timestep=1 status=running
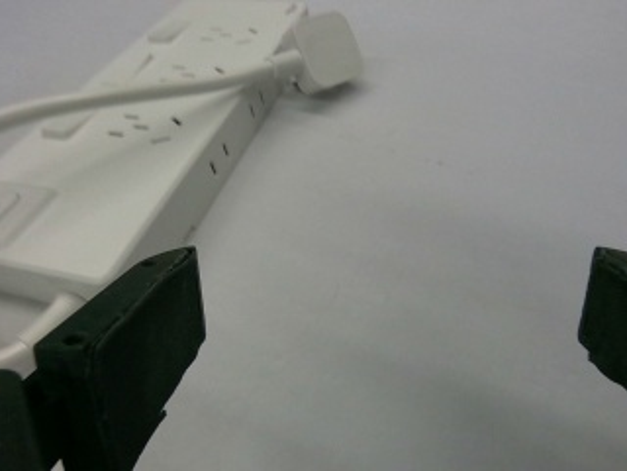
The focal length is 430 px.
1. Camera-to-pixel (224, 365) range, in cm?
About 14 centimetres.
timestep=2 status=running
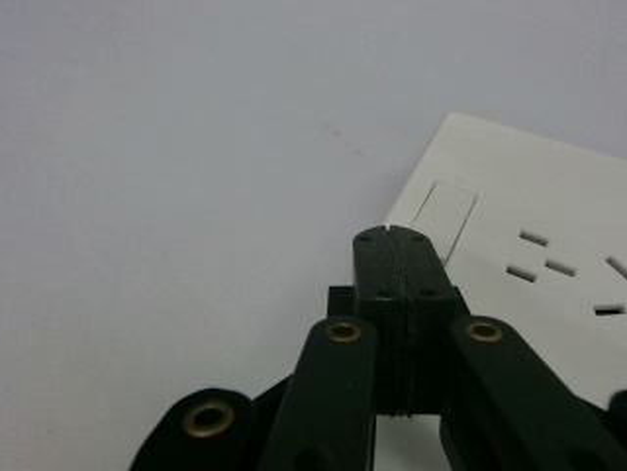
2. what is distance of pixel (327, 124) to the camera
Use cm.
19 centimetres or so.
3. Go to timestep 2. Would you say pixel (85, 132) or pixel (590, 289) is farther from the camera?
Pixel (85, 132) is deeper.
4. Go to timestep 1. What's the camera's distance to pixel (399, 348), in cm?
14 centimetres or so.
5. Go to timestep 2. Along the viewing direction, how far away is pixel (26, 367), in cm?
15 centimetres, roughly.
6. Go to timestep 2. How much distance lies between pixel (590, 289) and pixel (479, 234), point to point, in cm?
3 centimetres
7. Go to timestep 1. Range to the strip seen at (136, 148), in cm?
I'd say 19 centimetres.
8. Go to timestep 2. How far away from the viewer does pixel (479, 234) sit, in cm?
Maybe 12 centimetres.
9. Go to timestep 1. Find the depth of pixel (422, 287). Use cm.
I'd say 15 centimetres.
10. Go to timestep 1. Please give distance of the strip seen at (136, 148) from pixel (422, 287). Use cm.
Roughly 13 centimetres in a straight line.
